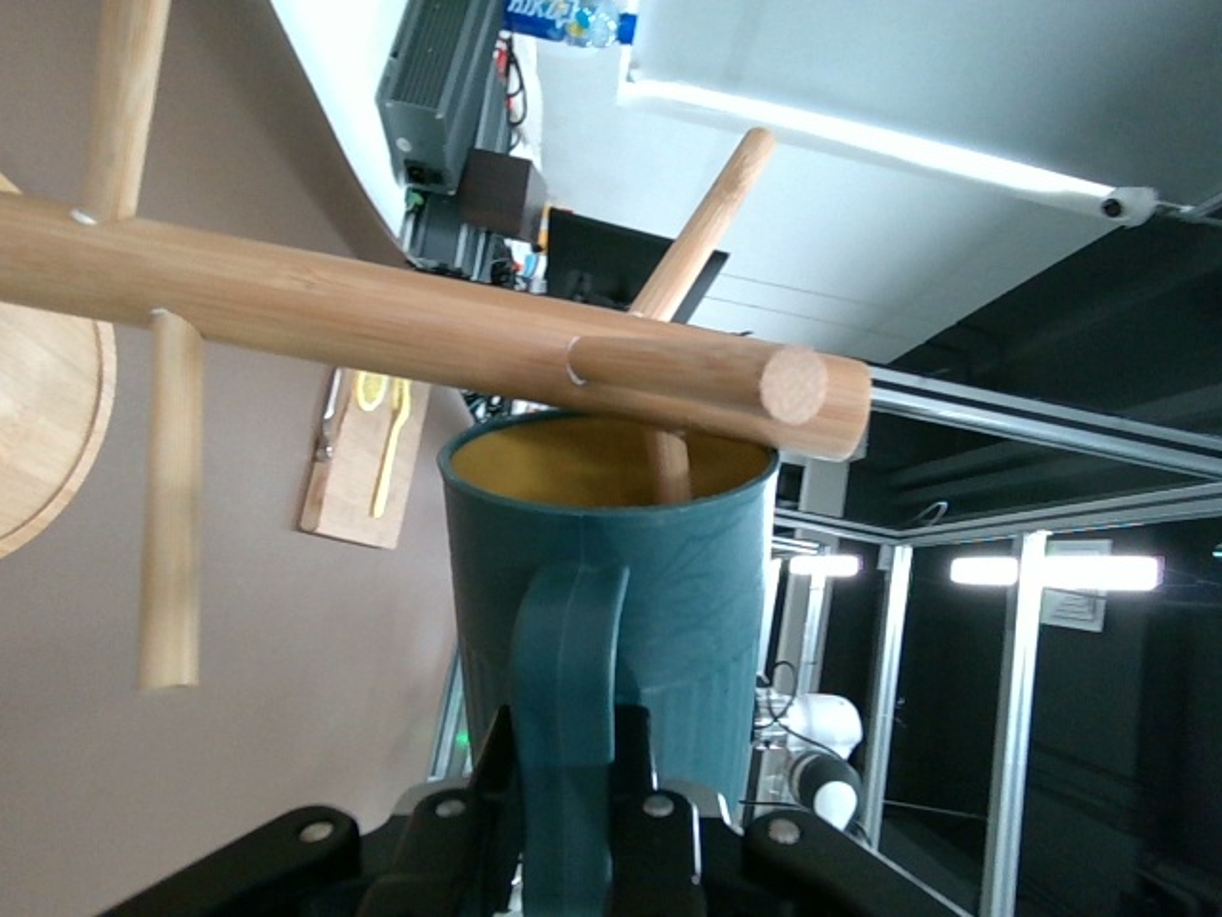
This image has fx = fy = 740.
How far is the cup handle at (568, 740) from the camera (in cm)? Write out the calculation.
True size ≈ 1.7 cm
Edge pixels: (513, 737), (614, 743)
Apparent size = √((614 - 513)² + (743 - 737)²) = 101 px
Depth = focal length × true size / apparent size = 740 × 1.7 / 101 = 12.5 cm
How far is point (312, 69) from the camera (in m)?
0.52
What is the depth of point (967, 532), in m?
1.70
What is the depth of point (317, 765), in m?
0.85
